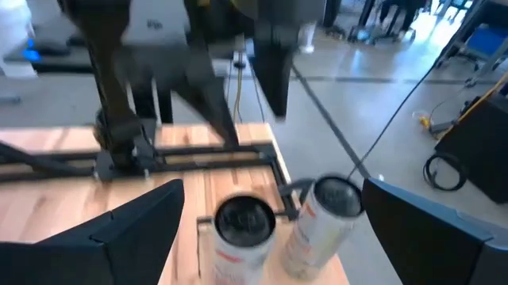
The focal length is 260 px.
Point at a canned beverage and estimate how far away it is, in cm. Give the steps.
Location: (244, 220)
Opposite edges: (214, 240), (273, 240)
Span in pixels = 273 − 214 = 59 px
Real span ≈ 4.9 cm
Depth = focal length × real span / span in pixels = 260 × 4.9 / 59 = 21.6 cm
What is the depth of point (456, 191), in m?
1.913
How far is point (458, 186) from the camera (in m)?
1.767
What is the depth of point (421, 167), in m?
2.082
